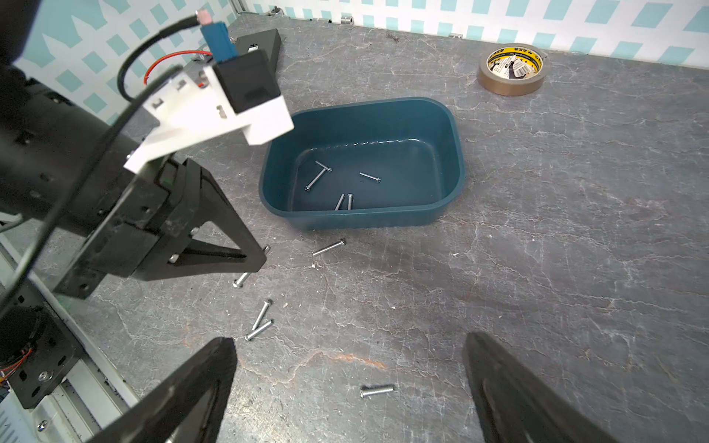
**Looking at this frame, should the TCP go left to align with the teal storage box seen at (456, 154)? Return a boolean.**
False

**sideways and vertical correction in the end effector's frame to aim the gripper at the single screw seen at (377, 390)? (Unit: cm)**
right: 3 and down: 17

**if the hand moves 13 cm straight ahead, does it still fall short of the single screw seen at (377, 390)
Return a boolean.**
False

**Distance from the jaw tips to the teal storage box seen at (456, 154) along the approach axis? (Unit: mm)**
223

